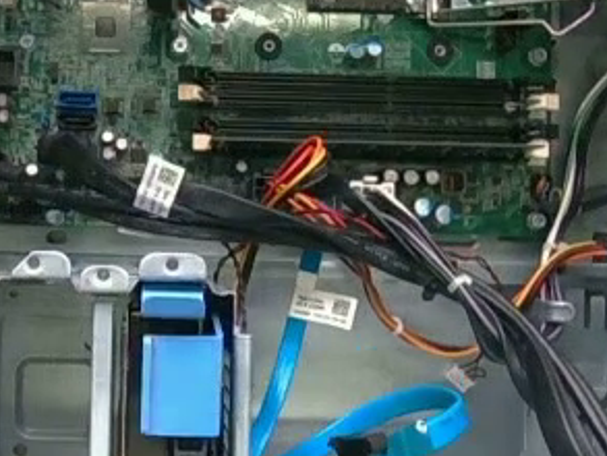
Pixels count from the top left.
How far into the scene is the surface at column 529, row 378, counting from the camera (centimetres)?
Somewhere near 29.7 centimetres.
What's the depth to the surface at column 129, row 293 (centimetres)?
Depth: 21.6 centimetres.
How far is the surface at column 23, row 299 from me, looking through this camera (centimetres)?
The surface at column 23, row 299 sits about 35.5 centimetres away.
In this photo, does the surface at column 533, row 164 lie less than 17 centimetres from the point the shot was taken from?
no
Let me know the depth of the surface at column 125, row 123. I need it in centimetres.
Somewhere near 35.1 centimetres.
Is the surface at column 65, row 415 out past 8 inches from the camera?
yes
